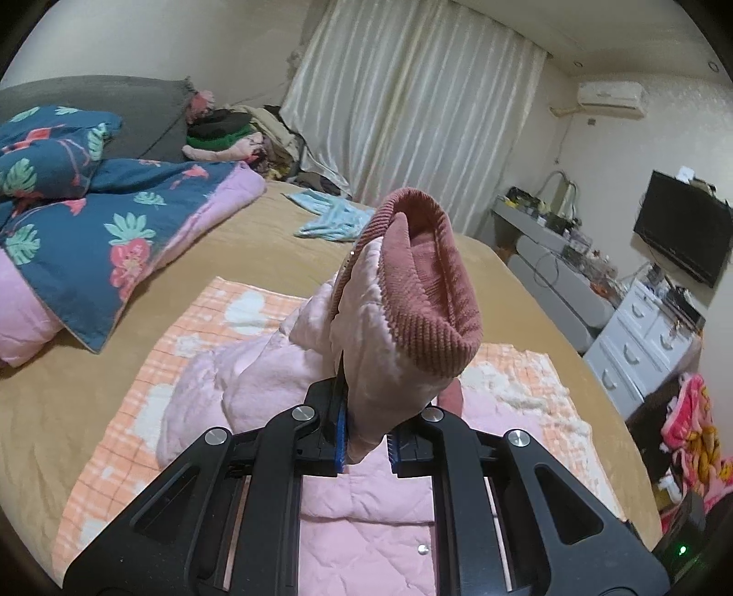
delta depth the point at (151, 163) vs the point at (460, 361)? Answer in a sentence.
From the camera, the point at (151, 163) is more distant than the point at (460, 361) by 0.65 m.
Does the camera see the point at (474, 114) from a shorter distance than the point at (457, 224)? Return a boolean.
true
camera to the point at (461, 183) longer than camera to the point at (139, 180)? Return a boolean.
true
Depth to the point at (440, 83), please. Answer in a sentence.
Judging by eye, the point at (440, 83) is 2.01 m from the camera.
how far between the point at (457, 224) and the point at (151, 163)
Answer in a sentence.
In the real scene, the point at (457, 224) and the point at (151, 163) are separated by 2.68 m, point to point.
